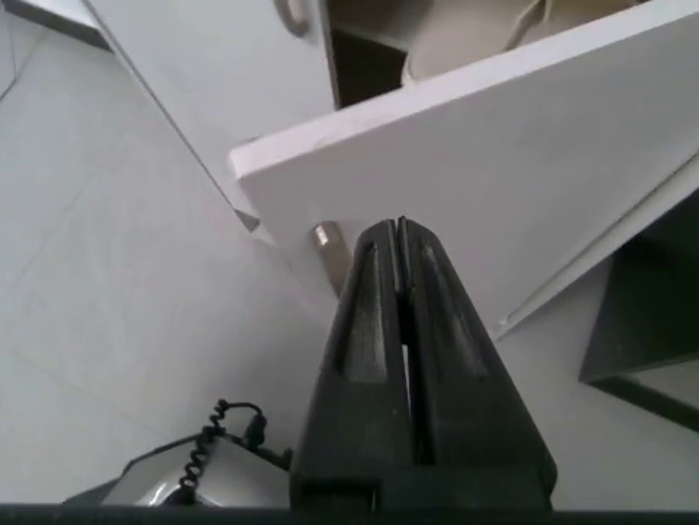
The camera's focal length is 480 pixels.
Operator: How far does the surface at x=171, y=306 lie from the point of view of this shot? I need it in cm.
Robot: About 107.5 cm.
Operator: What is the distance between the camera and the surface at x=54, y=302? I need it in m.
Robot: About 1.104 m.
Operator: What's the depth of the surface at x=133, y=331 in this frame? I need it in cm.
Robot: About 107.0 cm.
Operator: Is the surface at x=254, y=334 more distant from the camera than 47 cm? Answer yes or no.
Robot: Yes.
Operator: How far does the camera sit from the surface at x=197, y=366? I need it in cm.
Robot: About 104.1 cm.
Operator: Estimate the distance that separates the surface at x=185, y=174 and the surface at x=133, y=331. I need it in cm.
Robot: About 38.0 cm.
